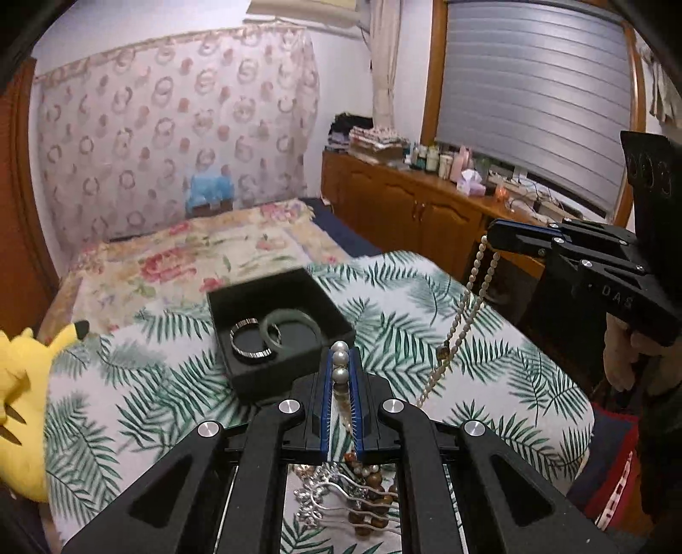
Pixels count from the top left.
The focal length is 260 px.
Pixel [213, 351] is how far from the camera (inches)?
Pixel [213, 351] sits about 11.1 inches away.

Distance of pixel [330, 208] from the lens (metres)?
That's 2.226 metres.

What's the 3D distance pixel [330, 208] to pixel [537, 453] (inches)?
Just about 88.6 inches.

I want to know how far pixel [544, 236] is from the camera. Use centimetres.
Around 12.4 centimetres.

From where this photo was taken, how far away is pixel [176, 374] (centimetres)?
I'd estimate 24.5 centimetres.

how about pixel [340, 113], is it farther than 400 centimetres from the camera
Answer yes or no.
no

